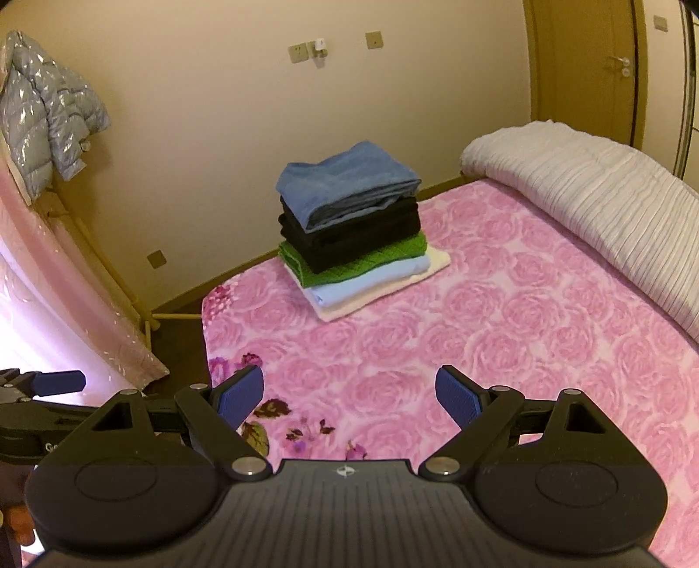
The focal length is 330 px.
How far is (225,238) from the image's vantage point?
1.578 meters

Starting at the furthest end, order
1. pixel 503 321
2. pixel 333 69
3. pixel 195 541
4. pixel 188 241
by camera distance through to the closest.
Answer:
pixel 188 241, pixel 333 69, pixel 503 321, pixel 195 541

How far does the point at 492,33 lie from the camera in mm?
1390

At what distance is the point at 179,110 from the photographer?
1.124 meters

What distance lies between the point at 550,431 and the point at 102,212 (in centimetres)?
172.1

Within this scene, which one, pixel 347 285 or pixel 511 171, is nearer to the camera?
pixel 347 285

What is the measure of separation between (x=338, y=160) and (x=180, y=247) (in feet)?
3.847

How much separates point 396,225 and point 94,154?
55.25 inches

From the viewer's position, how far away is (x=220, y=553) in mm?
34

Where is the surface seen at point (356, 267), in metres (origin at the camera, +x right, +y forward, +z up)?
(0.015, 0.620, 0.058)

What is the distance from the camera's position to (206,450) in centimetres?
6.2

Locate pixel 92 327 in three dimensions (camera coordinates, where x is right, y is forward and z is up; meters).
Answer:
(-0.942, 0.926, -0.109)

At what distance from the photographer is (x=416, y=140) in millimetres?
1720

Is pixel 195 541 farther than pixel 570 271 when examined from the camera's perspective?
No

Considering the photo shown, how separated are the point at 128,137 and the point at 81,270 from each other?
2.029 ft

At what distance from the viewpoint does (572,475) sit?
46mm

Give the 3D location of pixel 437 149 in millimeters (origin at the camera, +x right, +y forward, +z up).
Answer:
(550, 1815, 910)

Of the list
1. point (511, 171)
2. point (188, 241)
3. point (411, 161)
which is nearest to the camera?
point (511, 171)

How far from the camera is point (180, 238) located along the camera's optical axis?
57.60 inches

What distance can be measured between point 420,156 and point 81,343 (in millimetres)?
1900

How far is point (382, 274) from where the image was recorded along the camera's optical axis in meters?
0.649

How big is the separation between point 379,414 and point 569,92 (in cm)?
222.6

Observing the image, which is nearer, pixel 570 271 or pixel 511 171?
pixel 570 271
